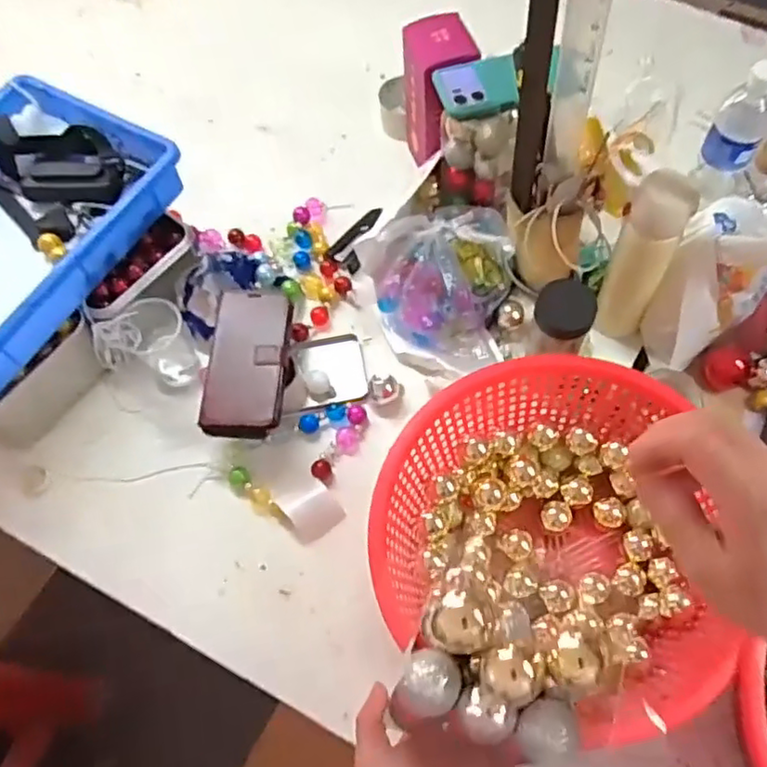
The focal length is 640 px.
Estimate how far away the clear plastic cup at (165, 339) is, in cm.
78.0
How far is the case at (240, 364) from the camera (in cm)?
73.4
